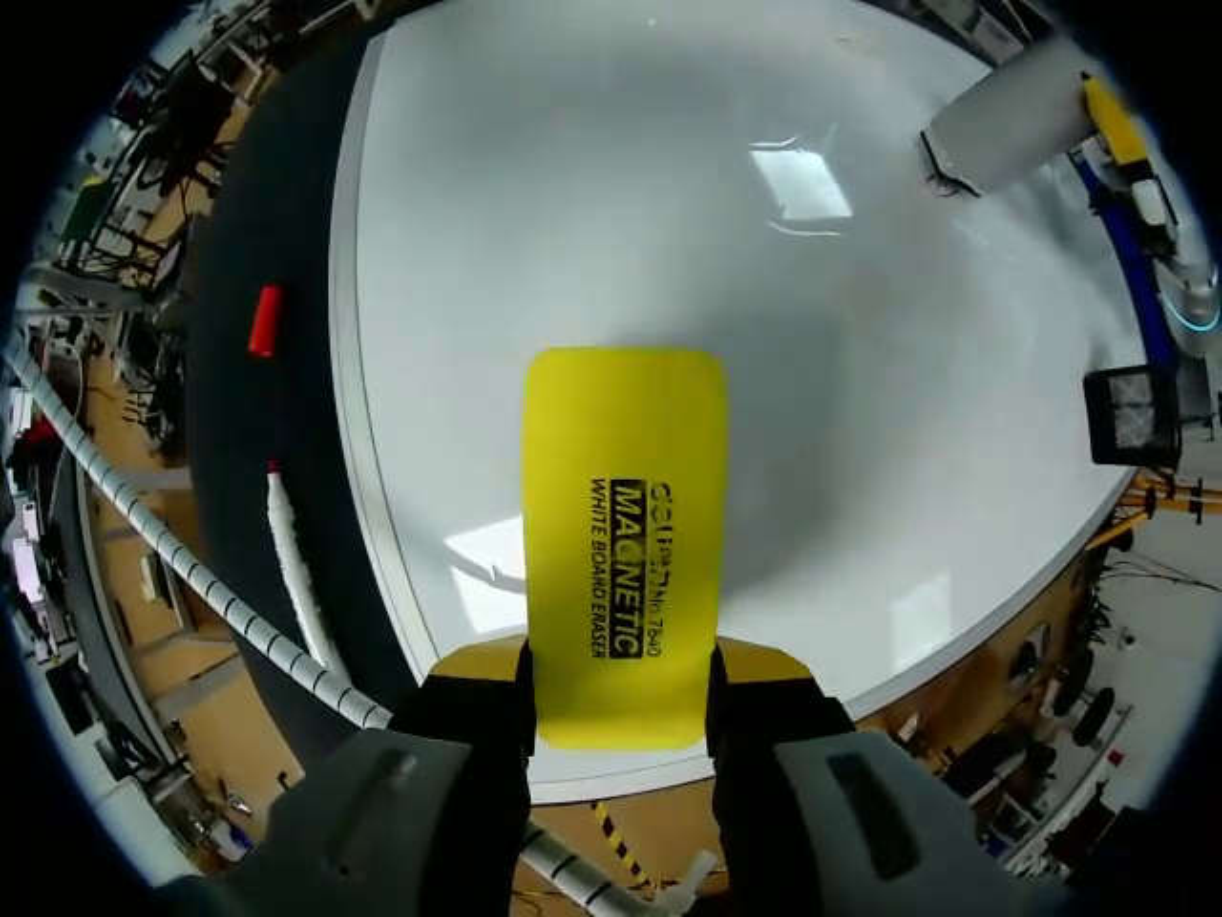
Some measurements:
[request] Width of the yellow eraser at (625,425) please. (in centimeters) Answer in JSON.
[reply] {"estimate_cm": 4.3}
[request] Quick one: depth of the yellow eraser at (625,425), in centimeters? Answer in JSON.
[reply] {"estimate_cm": 8.5}
